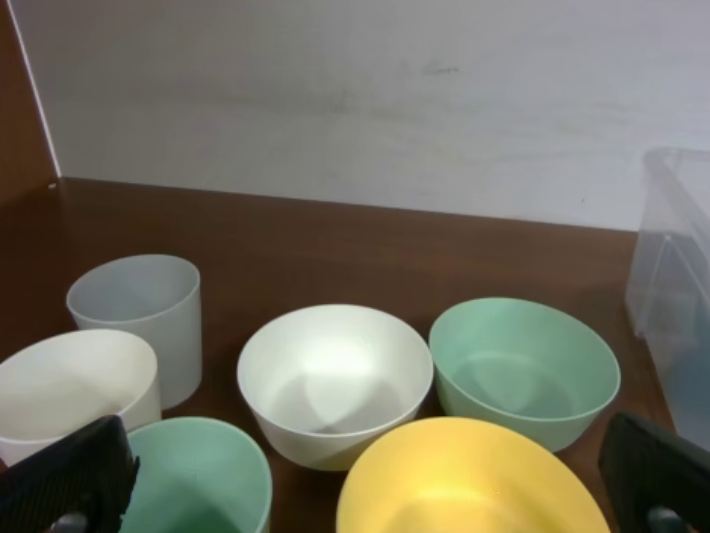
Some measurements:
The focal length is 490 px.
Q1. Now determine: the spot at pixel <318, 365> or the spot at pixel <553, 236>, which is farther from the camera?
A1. spot at pixel <553, 236>

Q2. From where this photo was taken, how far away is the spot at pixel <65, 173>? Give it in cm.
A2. 70.6

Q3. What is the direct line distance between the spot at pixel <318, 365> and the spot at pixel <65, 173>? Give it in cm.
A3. 55.8

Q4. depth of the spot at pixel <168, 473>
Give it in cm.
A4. 21.7

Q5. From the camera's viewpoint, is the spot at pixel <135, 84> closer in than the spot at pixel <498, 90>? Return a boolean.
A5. False

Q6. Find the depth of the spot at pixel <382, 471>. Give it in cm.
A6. 24.5

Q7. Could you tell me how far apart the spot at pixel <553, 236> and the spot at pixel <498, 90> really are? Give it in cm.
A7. 17.9

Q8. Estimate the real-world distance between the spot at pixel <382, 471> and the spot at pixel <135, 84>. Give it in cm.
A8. 57.8

